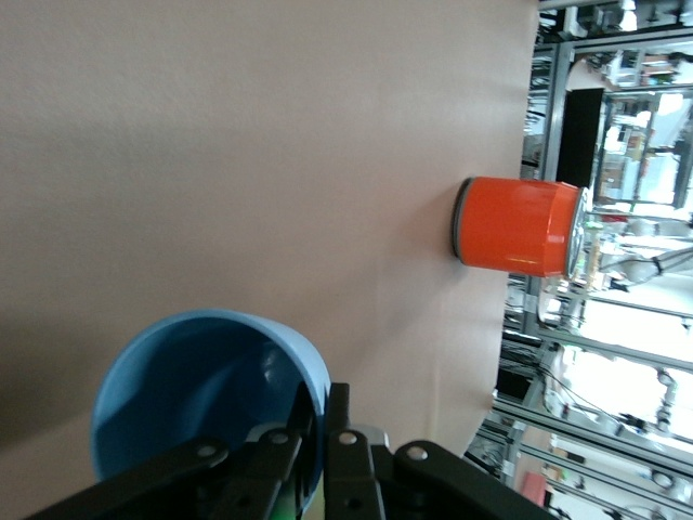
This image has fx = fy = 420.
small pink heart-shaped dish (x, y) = Not in this picture.
cup (x, y) = (207, 391)
the surface at (289, 107) z-depth = 39.2 cm.
depth at the surface at (505, 24) = 87.5 cm.
